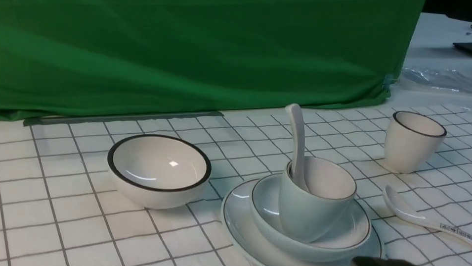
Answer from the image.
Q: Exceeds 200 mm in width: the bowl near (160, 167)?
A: Nope
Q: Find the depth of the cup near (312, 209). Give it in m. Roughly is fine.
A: 0.43 m from the camera.
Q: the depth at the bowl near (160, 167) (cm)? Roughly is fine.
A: 53 cm or so.
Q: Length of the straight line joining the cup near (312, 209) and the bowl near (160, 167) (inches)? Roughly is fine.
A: roughly 7 in
